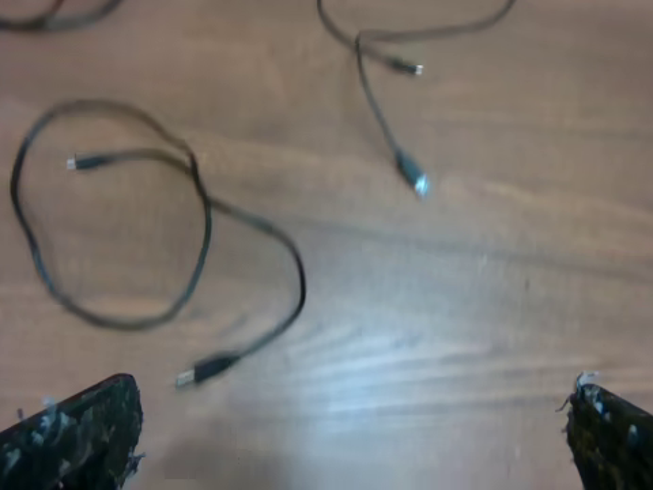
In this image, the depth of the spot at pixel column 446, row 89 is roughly 18.5 in.
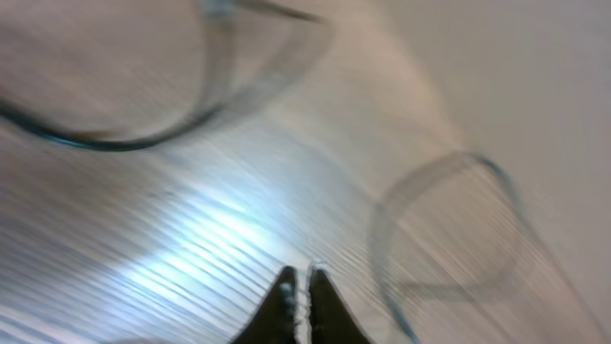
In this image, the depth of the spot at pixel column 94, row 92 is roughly 7.7 in.
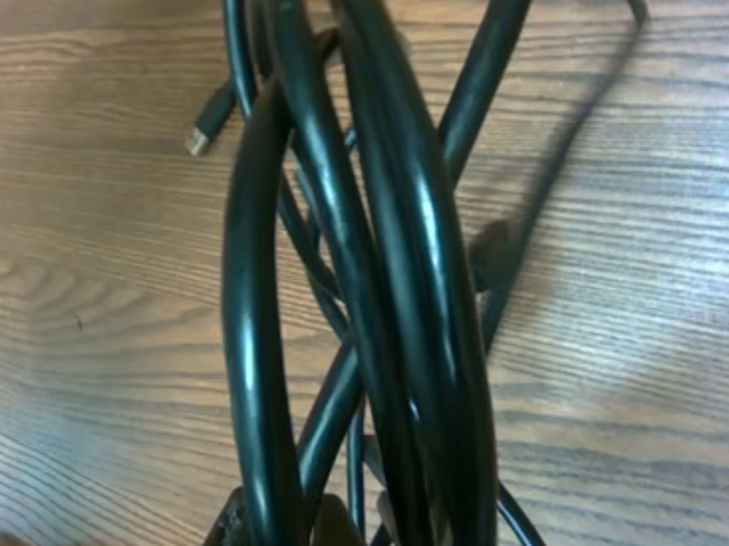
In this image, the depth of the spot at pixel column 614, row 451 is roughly 10.0 in.
